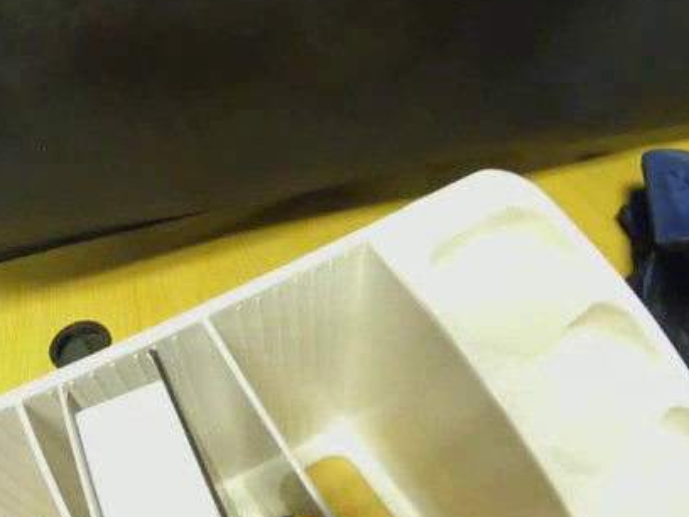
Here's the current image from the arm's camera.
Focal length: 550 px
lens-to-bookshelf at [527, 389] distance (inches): 8.0
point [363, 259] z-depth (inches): 9.4
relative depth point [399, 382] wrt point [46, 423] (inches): 4.0
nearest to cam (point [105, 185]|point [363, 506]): point [363, 506]
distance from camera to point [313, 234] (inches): 19.6
